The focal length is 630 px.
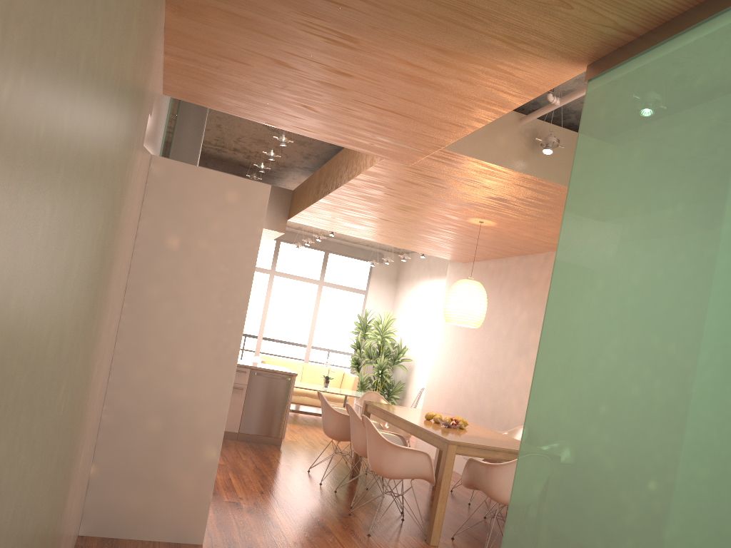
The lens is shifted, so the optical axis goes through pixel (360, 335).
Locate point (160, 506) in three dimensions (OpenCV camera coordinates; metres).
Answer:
(-1.22, 1.04, 3.82)

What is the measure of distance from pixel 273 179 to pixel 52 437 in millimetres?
7506

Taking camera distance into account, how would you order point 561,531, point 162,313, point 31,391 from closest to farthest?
point 31,391 → point 561,531 → point 162,313

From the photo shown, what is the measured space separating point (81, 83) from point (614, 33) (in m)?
1.82

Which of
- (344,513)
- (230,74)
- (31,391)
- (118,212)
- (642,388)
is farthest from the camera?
(344,513)

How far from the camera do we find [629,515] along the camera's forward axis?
1.81 m

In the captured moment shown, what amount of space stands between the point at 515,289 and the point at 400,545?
3.91 meters

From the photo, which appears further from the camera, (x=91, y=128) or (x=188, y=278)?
(x=188, y=278)

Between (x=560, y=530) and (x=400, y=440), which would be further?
(x=400, y=440)

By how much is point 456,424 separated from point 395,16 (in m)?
3.96

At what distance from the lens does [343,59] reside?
9.01ft

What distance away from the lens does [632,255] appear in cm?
199

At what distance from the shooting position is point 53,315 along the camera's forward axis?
1241 millimetres

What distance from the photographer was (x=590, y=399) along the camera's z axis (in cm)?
205

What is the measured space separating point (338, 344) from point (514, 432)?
6632 millimetres

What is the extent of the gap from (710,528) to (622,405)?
45cm

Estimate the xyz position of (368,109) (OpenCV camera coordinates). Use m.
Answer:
(0.04, -1.18, 3.28)

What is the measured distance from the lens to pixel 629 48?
2.18 m

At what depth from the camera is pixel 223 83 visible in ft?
10.8

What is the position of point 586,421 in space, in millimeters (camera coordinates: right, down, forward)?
(735, 281, 2053)

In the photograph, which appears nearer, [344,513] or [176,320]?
[176,320]

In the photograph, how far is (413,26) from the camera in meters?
2.35

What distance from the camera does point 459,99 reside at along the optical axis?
2938 mm
